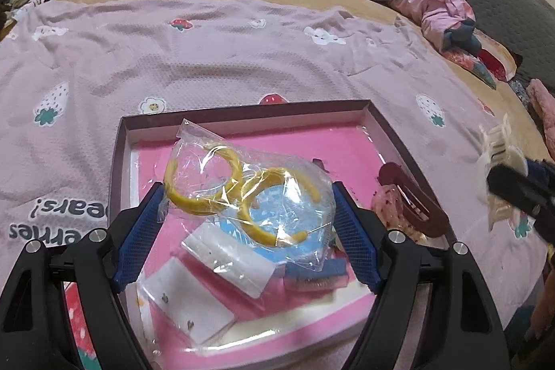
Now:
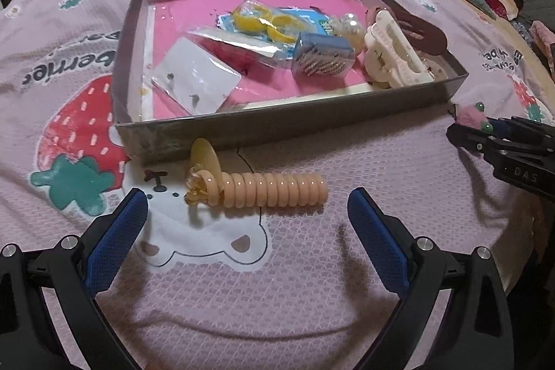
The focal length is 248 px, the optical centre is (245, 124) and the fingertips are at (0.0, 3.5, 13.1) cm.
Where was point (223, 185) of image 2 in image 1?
out of view
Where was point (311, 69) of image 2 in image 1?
[303, 284]
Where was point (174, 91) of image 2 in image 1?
[170, 313]
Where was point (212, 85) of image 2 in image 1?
[206, 318]
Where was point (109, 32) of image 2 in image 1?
[89, 199]
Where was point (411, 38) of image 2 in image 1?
[416, 216]
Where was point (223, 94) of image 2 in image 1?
[217, 326]
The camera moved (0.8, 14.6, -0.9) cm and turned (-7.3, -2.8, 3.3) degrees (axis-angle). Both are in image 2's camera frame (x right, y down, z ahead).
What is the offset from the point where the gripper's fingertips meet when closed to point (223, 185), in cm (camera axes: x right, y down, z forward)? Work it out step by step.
Match in image 1: out of view, so can't triangulate
Depth by eye ≈ 11.6 cm
Right of the camera ≈ -1.1 cm
Down from the camera ≈ 3.0 cm
Offset = (right, down, depth) − fingertips = (-1.1, 3.0, 11.6) − (0.0, 3.5, 13.1) = (-1.1, -0.5, -1.5) cm
Would the fingertips close on that exact spot? yes
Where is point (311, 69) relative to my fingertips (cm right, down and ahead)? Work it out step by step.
Match in image 1: (303, 284)
Lens distortion: too large to triangulate
Depth by eye ≈ 18.4 cm
Right of the camera ≈ 5.1 cm
Down from the camera ≈ -4.3 cm
Offset = (right, down, depth) − fingertips = (5.1, -4.3, 18.4) − (0.0, 3.5, 13.1) = (5.1, -7.8, 5.3) cm
Would the fingertips close on that exact spot? no
